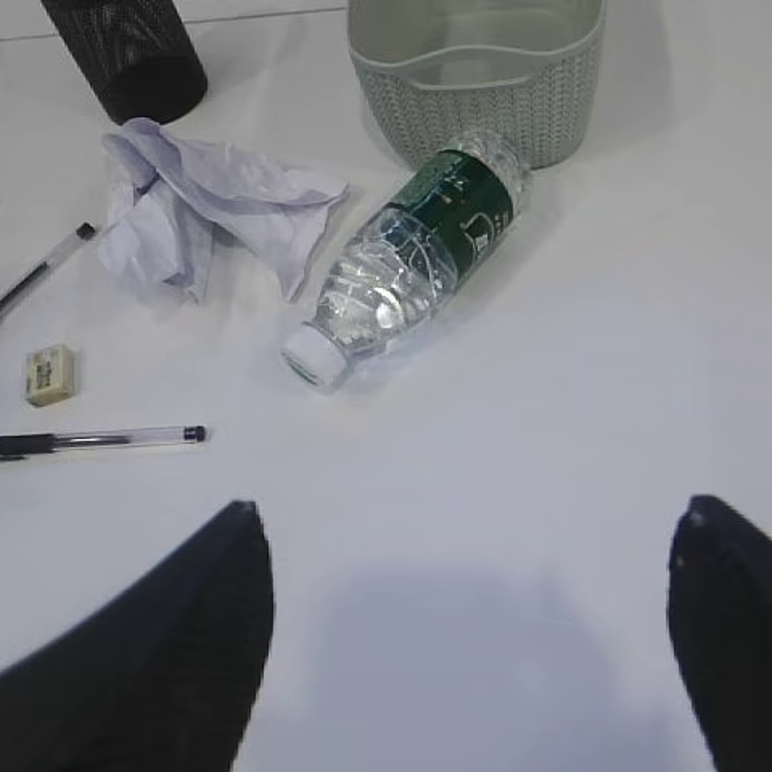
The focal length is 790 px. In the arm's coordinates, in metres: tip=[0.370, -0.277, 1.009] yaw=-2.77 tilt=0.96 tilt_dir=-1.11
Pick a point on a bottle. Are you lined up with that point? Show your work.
Bottle: at (410, 258)
Where the gripper would land if it went straight down: (533, 705)
Error right in the image ≈ -0.050 m
Error up in the image ≈ 0.213 m
Image right, in the arm's axes = (cos(yaw), sin(yaw)) = (cos(-2.77), sin(-2.77)) = (-0.932, -0.363)
Image up, in the arm's axes = (-sin(yaw), cos(yaw)) = (0.363, -0.932)
Move = error right × image right + error up × image up = -0.050 × (-0.932, -0.363) + 0.213 × (0.363, -0.932) = (0.124, -0.180) m
New position = tip + move = (0.370, -0.277) + (0.124, -0.180) = (0.494, -0.457) m
Length of the move = √(0.124² + (-0.180)²) = 0.219 m
Lined up (within 0.02 m)? 0.219 ≥ 0.02, so no
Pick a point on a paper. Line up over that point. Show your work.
Paper: at (177, 188)
Where the gripper would land if it went straight down: (533, 705)
Error right in the image ≈ -0.184 m
Error up in the image ≈ 0.274 m
Image right, in the arm's axes = (cos(yaw), sin(yaw)) = (cos(-2.77), sin(-2.77)) = (-0.932, -0.363)
Image up, in the arm's axes = (-sin(yaw), cos(yaw)) = (0.363, -0.932)
Move = error right × image right + error up × image up = -0.184 × (-0.932, -0.363) + 0.274 × (0.363, -0.932) = (0.271, -0.189) m
New position = tip + move = (0.370, -0.277) + (0.271, -0.189) = (0.641, -0.466) m
Length of the move = √(0.271² + (-0.189)²) = 0.330 m
Already lined up (within 0.02 m)? 0.330 ≥ 0.02, so no
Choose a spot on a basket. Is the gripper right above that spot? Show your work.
Basket: at (446, 68)
Where the gripper would land if it went straight down: (533, 705)
Error right in the image ≈ -0.027 m
Error up in the image ≈ 0.327 m
Image right, in the arm's axes = (cos(yaw), sin(yaw)) = (cos(-2.77), sin(-2.77)) = (-0.932, -0.363)
Image up, in the arm's axes = (-sin(yaw), cos(yaw)) = (0.363, -0.932)
Move = error right × image right + error up × image up = -0.027 × (-0.932, -0.363) + 0.327 × (0.363, -0.932) = (0.144, -0.295) m
New position = tip + move = (0.370, -0.277) + (0.144, -0.295) = (0.514, -0.572) m
Length of the move = √(0.144² + (-0.295)²) = 0.328 m
Lined up (within 0.02 m)? 0.328 ≥ 0.02, so no
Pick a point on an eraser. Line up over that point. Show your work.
Eraser: at (49, 365)
Where the gripper would land if it went straight down: (533, 705)
Error right in the image ≈ -0.263 m
Error up in the image ≈ 0.187 m
Image right, in the arm's axes = (cos(yaw), sin(yaw)) = (cos(-2.77), sin(-2.77)) = (-0.932, -0.363)
Image up, in the arm's axes = (-sin(yaw), cos(yaw)) = (0.363, -0.932)
Move = error right × image right + error up × image up = -0.263 × (-0.932, -0.363) + 0.187 × (0.363, -0.932) = (0.313, -0.079) m
New position = tip + move = (0.370, -0.277) + (0.313, -0.079) = (0.683, -0.356) m
Length of the move = √(0.313² + (-0.079)²) = 0.323 m
Already lined up (within 0.02 m)? 0.323 ≥ 0.02, so no
